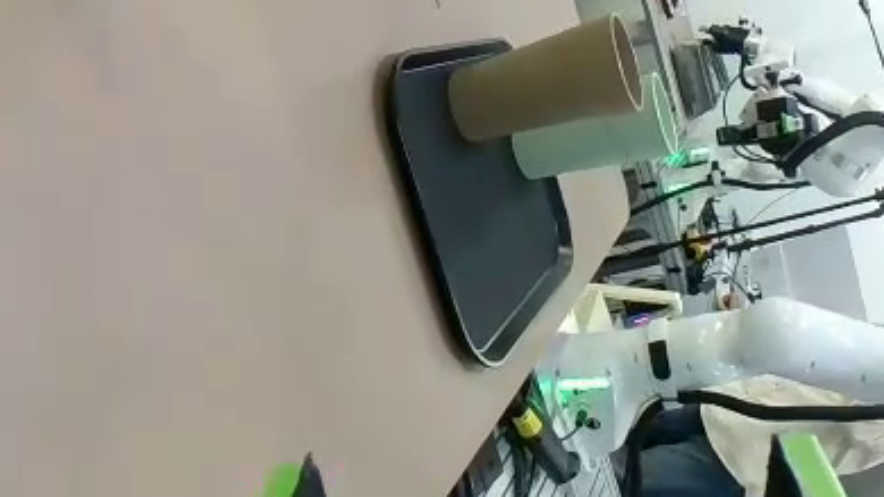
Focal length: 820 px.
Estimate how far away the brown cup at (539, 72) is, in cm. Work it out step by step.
Real size ≈ 6.9 cm
Endpoints: (532, 44), (554, 123)
Apparent size = √((554 - 532)² + (123 - 44)²) = 82 px
Distance from the camera = focal length × real size / apparent size = 820 × 6.9 / 82 = 69.0 cm
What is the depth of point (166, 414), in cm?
33.0
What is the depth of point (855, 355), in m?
1.054
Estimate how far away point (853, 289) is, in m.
2.606
